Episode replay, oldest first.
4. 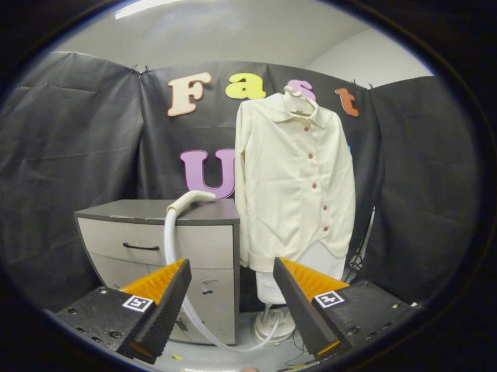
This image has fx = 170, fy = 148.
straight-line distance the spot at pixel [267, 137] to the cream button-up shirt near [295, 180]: 16.4 centimeters
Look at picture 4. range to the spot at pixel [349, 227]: 49.6 centimeters
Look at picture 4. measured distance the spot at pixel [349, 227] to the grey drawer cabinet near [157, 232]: 59.1 centimeters
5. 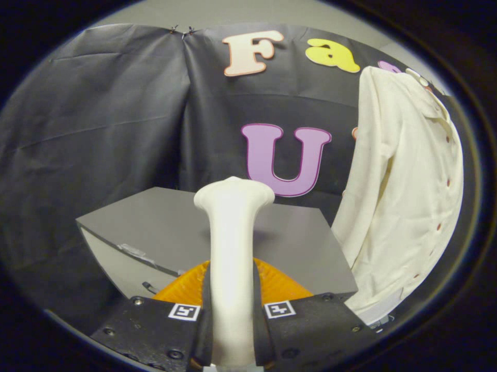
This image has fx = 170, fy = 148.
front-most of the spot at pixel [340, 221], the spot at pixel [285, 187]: the spot at pixel [340, 221]
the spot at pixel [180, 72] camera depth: 47.9 centimeters
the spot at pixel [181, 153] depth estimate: 58.4 centimeters
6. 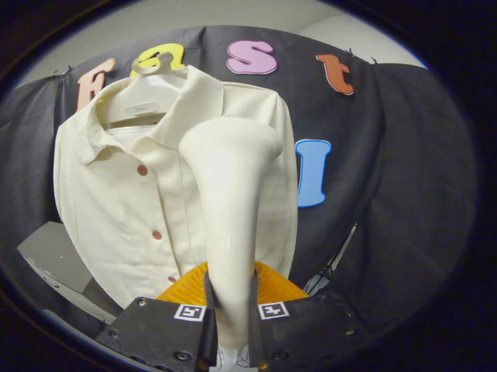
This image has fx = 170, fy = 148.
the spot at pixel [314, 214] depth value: 69.8 centimeters
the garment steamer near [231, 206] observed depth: 10.2 centimeters
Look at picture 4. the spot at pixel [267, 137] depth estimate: 47.2 centimeters
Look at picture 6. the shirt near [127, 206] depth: 18.8 centimeters
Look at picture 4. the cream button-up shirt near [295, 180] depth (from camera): 47.9 centimeters
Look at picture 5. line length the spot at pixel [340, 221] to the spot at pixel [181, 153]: 56.3 centimeters
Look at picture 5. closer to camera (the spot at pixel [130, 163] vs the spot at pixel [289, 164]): the spot at pixel [130, 163]
